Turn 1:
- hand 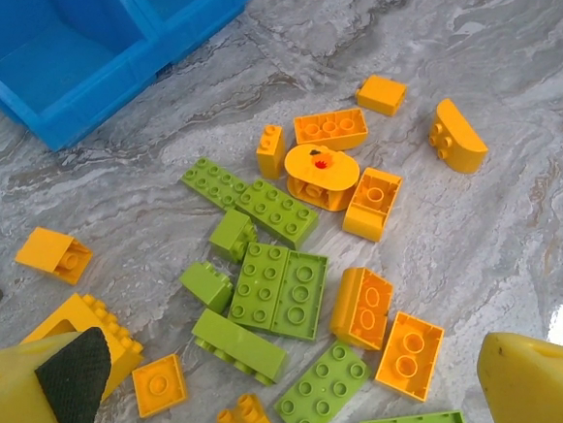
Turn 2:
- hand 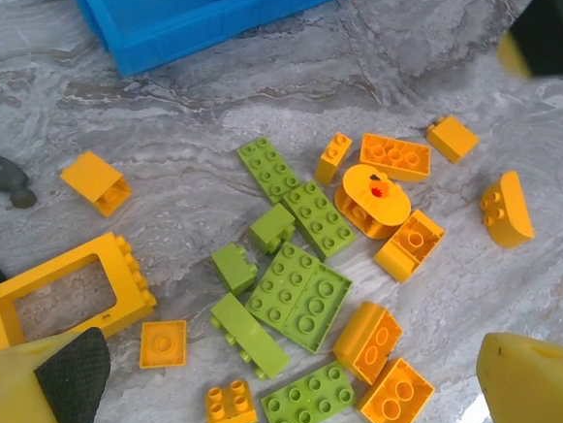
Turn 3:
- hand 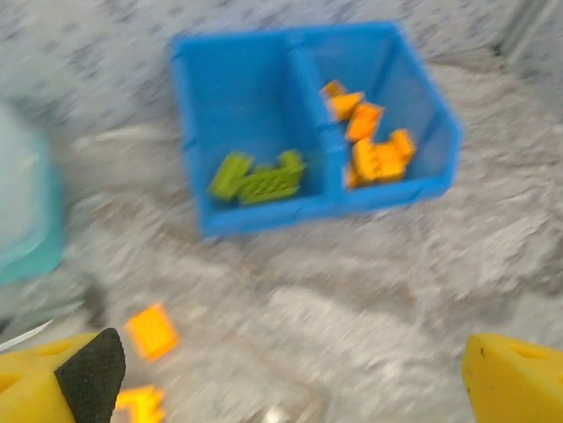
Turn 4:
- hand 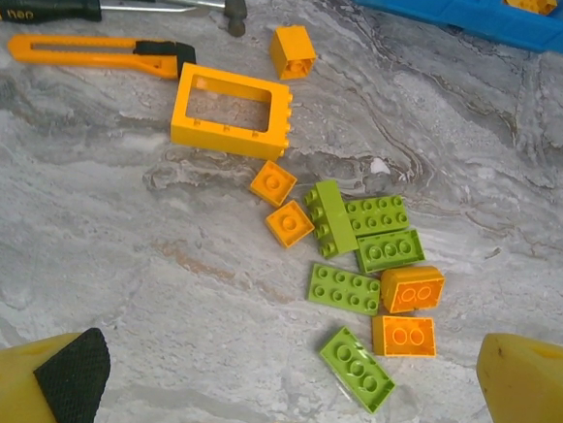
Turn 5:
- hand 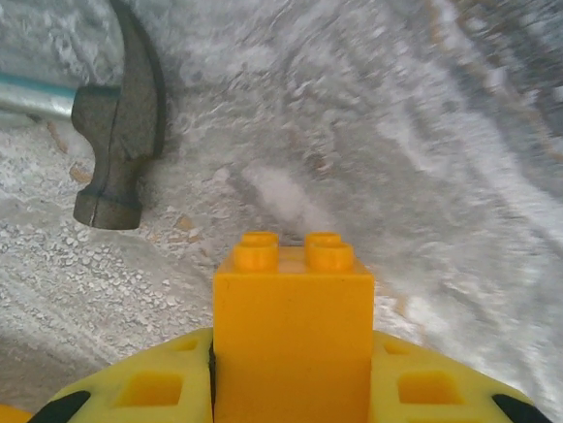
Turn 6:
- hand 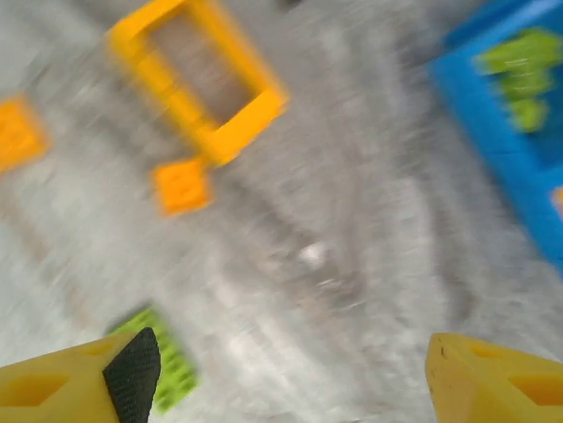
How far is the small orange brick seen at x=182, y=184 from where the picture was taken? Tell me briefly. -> Close to 24.8 cm.
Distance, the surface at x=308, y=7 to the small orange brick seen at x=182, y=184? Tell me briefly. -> Somewhere around 18.3 cm.
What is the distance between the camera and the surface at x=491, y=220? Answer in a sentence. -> It's roughly 41.2 cm from the lens.
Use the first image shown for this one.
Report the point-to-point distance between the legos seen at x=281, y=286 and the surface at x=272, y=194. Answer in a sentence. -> I'd say 7.9 cm.
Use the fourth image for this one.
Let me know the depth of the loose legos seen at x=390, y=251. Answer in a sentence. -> It's roughly 35.1 cm from the lens.
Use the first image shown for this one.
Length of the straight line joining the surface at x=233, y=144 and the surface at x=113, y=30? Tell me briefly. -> Estimated: 19.9 cm.
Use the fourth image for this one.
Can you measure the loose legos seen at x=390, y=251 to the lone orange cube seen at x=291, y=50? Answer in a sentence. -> That's roughly 21.2 cm.
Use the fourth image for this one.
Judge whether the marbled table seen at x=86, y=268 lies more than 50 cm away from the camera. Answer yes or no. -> no
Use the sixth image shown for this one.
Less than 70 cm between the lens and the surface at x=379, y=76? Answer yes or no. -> yes
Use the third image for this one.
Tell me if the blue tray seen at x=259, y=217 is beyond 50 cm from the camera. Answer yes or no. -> no
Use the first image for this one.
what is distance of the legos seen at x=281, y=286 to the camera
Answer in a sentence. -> I'd estimate 28.2 cm.
